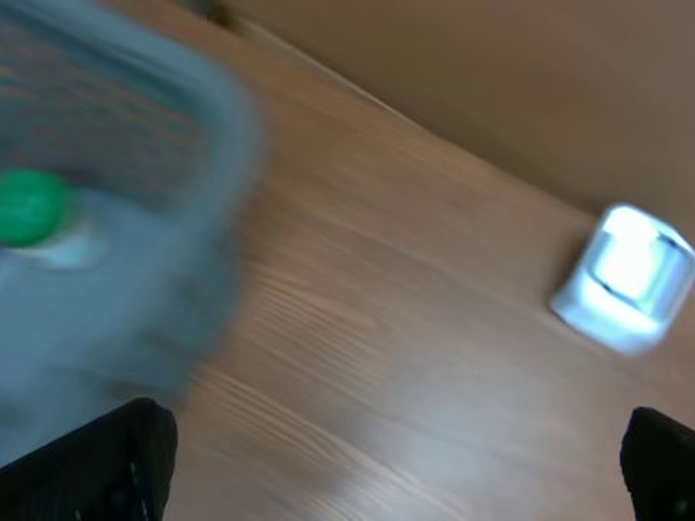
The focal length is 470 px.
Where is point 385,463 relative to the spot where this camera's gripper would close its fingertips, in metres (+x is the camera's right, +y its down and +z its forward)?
(0.030, 0.167, 0.366)

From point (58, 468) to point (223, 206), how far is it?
0.184 m

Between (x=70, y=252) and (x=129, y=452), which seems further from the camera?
(x=70, y=252)

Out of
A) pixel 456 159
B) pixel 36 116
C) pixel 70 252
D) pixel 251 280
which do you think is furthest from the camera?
pixel 456 159

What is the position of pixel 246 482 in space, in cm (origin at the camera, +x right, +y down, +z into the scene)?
(-9.4, 21.0, 45.3)

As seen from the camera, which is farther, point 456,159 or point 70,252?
point 456,159

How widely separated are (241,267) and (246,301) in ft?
0.132

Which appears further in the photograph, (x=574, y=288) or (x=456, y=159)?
(x=456, y=159)

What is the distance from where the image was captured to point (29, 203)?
0.421 meters

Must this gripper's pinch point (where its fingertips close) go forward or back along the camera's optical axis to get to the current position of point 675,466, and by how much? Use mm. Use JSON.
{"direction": "back", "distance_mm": 22}

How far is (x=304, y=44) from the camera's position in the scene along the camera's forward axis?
632mm

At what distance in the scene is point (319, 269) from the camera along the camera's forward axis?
1.740 ft

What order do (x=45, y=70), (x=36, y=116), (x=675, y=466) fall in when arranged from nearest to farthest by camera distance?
(x=675, y=466)
(x=45, y=70)
(x=36, y=116)

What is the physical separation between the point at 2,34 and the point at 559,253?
54.5cm

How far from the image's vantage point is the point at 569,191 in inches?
22.33

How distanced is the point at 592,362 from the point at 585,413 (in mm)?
57

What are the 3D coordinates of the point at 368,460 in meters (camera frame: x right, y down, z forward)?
(0.021, 0.198, 0.462)

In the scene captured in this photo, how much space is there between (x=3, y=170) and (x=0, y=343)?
0.159 meters

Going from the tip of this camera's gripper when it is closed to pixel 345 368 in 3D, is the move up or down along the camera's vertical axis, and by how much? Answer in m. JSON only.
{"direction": "down", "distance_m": 0.078}

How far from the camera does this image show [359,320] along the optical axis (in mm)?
511

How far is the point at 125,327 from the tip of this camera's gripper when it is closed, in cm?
16.7

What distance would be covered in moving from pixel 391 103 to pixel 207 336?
0.382m

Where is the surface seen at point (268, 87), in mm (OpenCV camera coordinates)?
(-100, -222, 616)

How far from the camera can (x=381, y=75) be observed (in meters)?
0.595

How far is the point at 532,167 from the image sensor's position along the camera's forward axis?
0.571 metres

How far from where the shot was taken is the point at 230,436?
1.534 ft

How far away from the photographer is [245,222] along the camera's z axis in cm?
54.8
